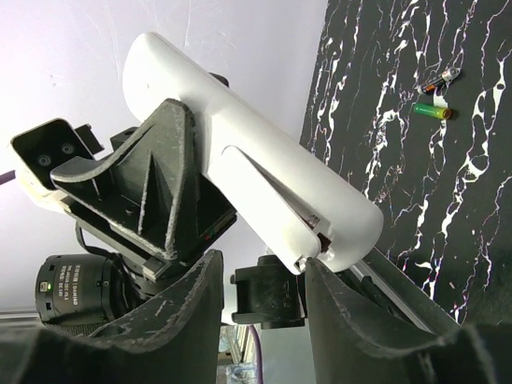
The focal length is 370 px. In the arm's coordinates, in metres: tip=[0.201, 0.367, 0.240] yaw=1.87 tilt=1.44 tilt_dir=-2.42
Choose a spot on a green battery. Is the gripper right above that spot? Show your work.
Green battery: pixel (443, 113)
Spot straight below the gripper: right of the picture
Error right in the picture: about -0.099 m
Error up in the picture: about 0.164 m
Picture right, in the arm's axes = (cos(yaw), sin(yaw)) = (cos(1.87), sin(1.87)) = (-0.295, 0.956)
Picture up, in the arm's axes = (-sin(yaw), cos(yaw)) = (-0.956, -0.295)
Move = error right * picture right + error up * picture up = -0.099 * (-0.295, 0.956) + 0.164 * (-0.956, -0.295) = (-0.128, -0.143) m
Goal = tip + move = (0.201, 0.367) + (-0.128, -0.143) = (0.073, 0.224) m
Length of the move = sqrt((-0.128)^2 + (-0.143)^2) = 0.192 m
Lined up (within 0.02 m)? 0.192 >= 0.02, so no
